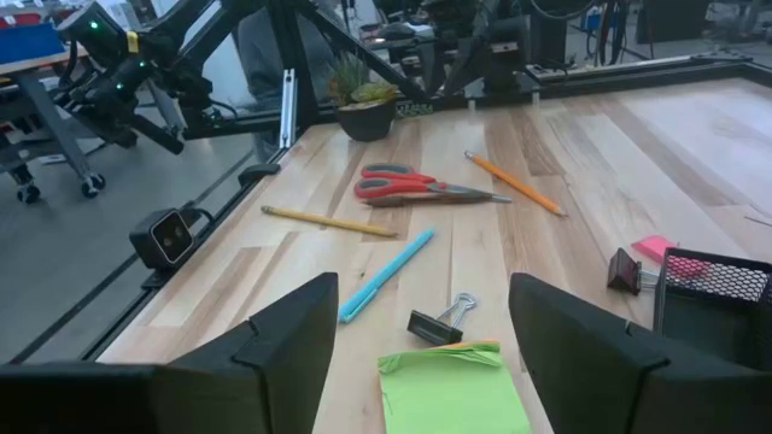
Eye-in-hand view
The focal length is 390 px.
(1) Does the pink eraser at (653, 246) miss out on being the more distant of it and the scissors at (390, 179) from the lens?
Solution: Yes
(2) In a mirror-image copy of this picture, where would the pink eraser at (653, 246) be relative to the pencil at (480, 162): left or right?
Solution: Left
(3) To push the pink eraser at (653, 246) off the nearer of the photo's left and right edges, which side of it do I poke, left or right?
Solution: Left
